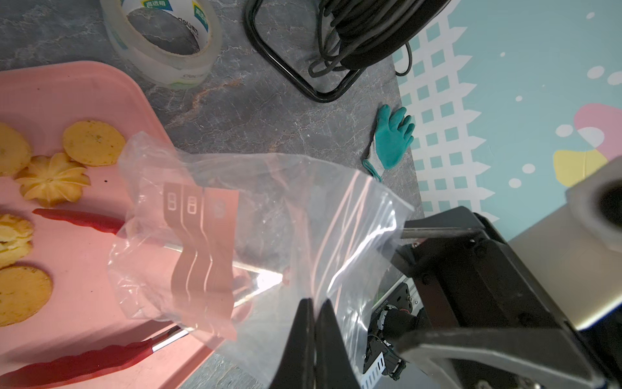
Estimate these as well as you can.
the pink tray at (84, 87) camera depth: 0.209 m
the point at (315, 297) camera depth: 0.089 m
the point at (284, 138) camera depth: 0.348 m
